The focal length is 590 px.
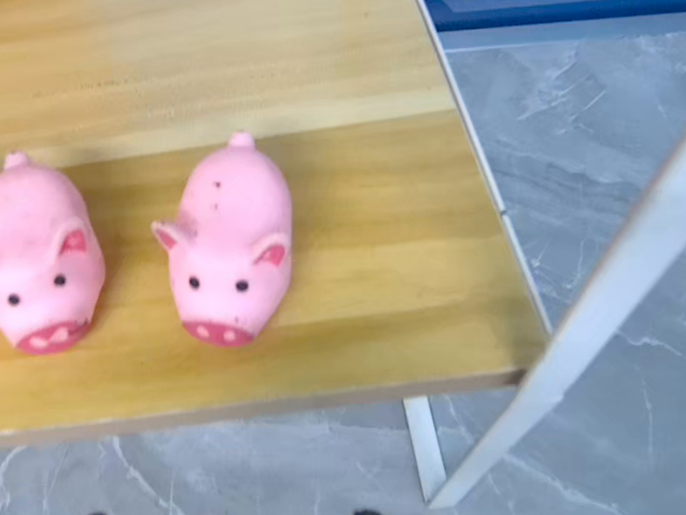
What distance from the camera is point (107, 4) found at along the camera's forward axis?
8.39 inches

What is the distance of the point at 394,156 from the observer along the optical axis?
7.08 inches

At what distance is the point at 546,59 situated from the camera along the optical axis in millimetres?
435

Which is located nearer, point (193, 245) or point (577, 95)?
point (193, 245)

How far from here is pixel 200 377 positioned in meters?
0.14

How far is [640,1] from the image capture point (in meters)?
0.47

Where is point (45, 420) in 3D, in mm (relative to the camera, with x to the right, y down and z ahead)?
(-74, 37, 136)

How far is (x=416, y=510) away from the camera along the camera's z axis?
0.952ft

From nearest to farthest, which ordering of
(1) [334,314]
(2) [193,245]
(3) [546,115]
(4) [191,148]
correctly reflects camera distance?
(2) [193,245], (1) [334,314], (4) [191,148], (3) [546,115]

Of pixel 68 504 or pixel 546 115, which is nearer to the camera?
pixel 68 504

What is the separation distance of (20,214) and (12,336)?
0.03 meters

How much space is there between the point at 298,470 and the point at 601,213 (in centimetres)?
22.2

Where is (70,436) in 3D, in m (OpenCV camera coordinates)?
(-0.070, 0.042, 0.142)

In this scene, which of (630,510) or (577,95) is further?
(577,95)

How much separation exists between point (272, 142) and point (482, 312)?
77mm

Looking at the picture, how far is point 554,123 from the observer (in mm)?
406

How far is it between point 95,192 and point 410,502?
202 mm

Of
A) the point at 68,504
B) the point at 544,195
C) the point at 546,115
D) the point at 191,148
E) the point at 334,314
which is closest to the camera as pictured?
the point at 334,314

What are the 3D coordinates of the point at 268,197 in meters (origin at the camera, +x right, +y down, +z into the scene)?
(-0.019, -0.014, 0.142)

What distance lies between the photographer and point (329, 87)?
19.3 cm

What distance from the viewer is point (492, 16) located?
0.47 metres

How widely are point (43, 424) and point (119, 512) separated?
0.17 meters
